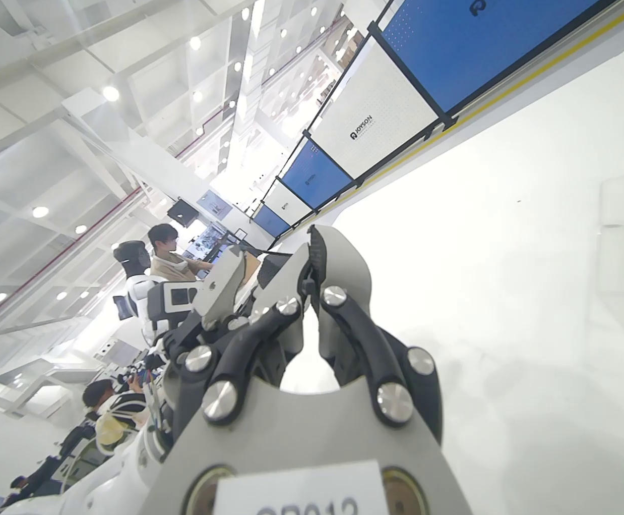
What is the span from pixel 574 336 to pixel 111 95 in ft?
18.318

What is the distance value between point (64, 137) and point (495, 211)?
5.540 meters

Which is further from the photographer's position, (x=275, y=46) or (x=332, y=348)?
(x=275, y=46)

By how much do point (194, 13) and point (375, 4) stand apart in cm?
346.0

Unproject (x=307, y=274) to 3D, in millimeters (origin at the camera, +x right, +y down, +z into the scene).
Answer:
(-1, 8, 112)

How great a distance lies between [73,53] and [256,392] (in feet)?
18.078

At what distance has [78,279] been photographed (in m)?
5.260

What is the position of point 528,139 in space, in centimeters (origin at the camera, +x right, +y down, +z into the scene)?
(28.3, -15.4, 28.3)

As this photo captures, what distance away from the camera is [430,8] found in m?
1.518

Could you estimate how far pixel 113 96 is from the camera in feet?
11.920

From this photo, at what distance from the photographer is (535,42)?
55.70 inches

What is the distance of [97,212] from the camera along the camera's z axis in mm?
4743

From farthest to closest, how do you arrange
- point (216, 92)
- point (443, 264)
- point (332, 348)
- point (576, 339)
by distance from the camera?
point (216, 92), point (443, 264), point (576, 339), point (332, 348)

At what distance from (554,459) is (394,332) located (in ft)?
0.494

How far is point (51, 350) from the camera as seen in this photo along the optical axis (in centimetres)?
489.2

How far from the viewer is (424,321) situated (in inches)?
9.72

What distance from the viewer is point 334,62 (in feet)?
18.130

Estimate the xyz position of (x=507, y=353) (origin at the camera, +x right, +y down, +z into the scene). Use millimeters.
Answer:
(146, 71, 170)

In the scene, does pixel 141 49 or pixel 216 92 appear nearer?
pixel 141 49

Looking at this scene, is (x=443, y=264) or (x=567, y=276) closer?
(x=567, y=276)

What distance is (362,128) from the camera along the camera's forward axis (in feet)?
8.371

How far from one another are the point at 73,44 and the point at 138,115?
45.59 inches

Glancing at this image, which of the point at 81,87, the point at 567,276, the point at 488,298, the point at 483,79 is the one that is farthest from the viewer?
the point at 81,87
